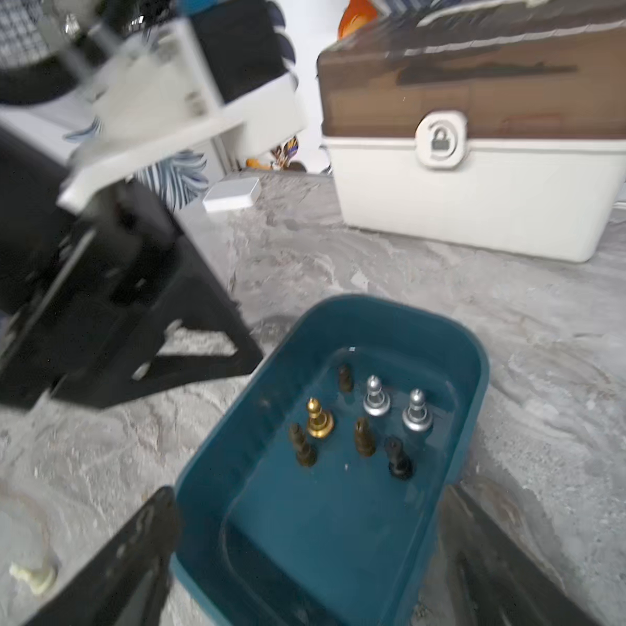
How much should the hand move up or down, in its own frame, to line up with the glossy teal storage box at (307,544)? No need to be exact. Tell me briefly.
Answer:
The gripper should go 7 inches down.
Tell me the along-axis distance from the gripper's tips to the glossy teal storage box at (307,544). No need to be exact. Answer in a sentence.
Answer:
Only counting the approach direction, the glossy teal storage box at (307,544) is forward of the fingertip plane by 4 inches.
